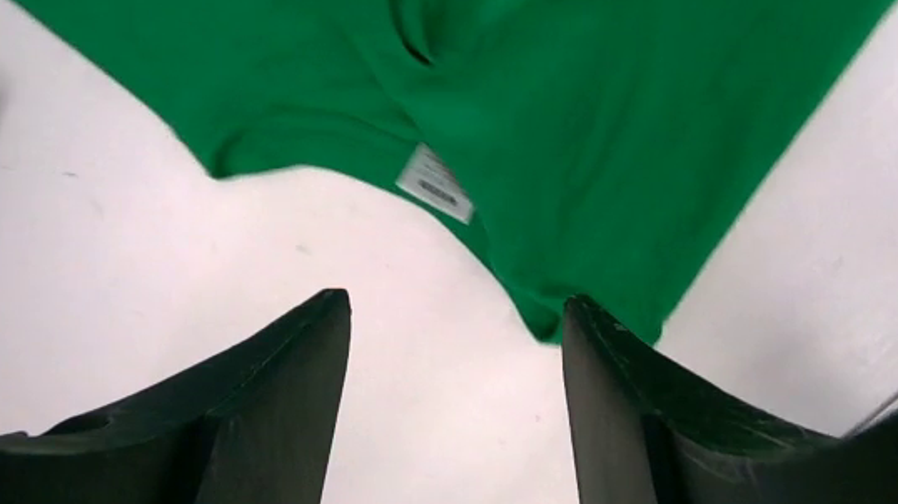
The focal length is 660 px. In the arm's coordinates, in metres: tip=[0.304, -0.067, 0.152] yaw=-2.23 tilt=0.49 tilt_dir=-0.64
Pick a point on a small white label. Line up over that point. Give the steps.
Small white label: at (434, 184)
Where the gripper would land: (467, 149)
Gap right in the picture ≈ -0.014 m
Gap up in the picture ≈ -0.015 m
Picture right, in the arm's axes = (cos(yaw), sin(yaw)) = (cos(-2.23), sin(-2.23)) = (-0.612, -0.790)
Picture up, in the arm's axes = (-sin(yaw), cos(yaw)) = (0.790, -0.612)
Move = gap right × picture right + gap up × picture up = -0.014 × (-0.612, -0.790) + (-0.015) × (0.790, -0.612) = (-0.003, 0.020) m
Target = tip + move = (0.304, -0.067) + (-0.003, 0.020) = (0.301, -0.047) m
Distance to move = √((-0.003)² + 0.020²) = 0.02022 m
Lined up before moving (within 0.02 m)? 0.02022 ≥ 0.02, so no
